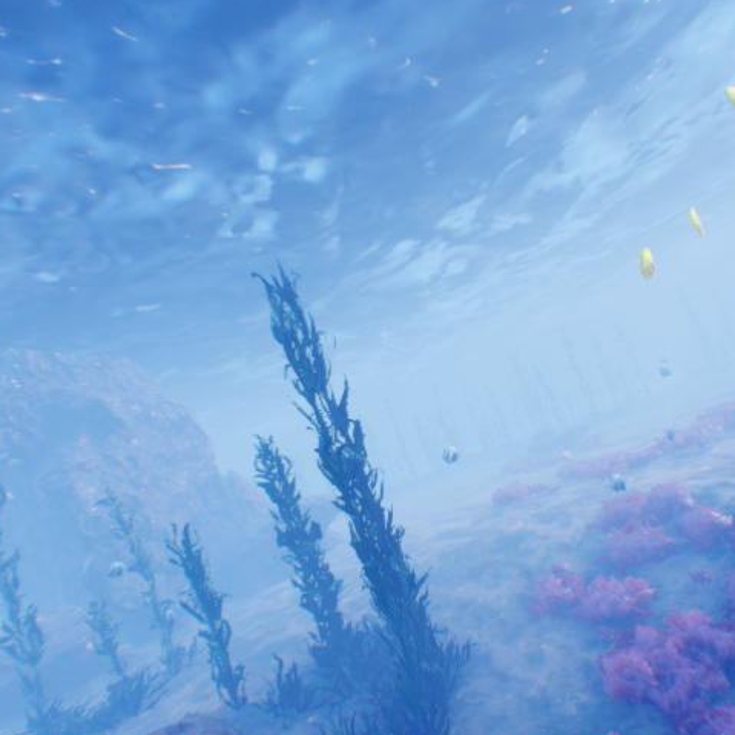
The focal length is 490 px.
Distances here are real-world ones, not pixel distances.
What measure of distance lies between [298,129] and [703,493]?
565 inches

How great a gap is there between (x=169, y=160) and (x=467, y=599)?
13.8 meters

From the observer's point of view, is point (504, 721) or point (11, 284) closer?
point (504, 721)

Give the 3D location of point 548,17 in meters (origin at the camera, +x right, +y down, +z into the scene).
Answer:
(4.72, -8.90, 13.13)

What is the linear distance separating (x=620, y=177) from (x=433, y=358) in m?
37.8

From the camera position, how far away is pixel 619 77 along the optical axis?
16686mm

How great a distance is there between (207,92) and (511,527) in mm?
14670

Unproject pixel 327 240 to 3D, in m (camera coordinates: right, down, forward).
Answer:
(-1.53, -5.10, 20.91)

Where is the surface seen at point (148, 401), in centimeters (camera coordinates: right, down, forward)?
(-1064, 181, 2496)

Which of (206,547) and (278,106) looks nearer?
(278,106)

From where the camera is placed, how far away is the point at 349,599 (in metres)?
14.7

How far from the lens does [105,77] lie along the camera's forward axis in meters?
10.9

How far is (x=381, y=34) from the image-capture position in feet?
39.3

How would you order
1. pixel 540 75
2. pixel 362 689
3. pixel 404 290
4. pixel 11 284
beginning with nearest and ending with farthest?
1. pixel 362 689
2. pixel 540 75
3. pixel 11 284
4. pixel 404 290

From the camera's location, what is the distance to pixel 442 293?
34583mm

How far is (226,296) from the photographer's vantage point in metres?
22.9

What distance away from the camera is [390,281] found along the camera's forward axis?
28.4 meters

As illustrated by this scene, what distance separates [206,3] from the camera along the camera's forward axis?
10.1 metres

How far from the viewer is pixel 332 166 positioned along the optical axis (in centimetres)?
1619

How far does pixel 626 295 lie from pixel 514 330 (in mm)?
19280

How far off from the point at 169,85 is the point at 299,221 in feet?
24.7

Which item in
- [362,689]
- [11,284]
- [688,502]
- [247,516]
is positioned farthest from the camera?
[247,516]

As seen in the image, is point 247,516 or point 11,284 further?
point 247,516
